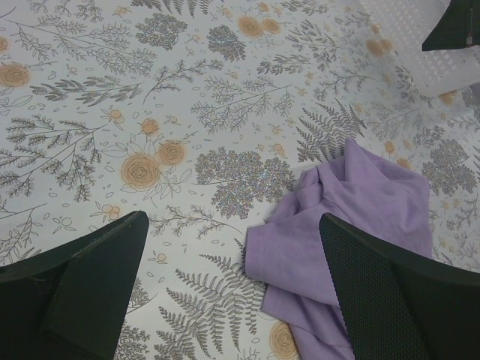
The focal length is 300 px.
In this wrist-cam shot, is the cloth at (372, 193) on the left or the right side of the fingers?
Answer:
My answer: right.
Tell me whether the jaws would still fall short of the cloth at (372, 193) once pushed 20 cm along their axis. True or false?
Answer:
false
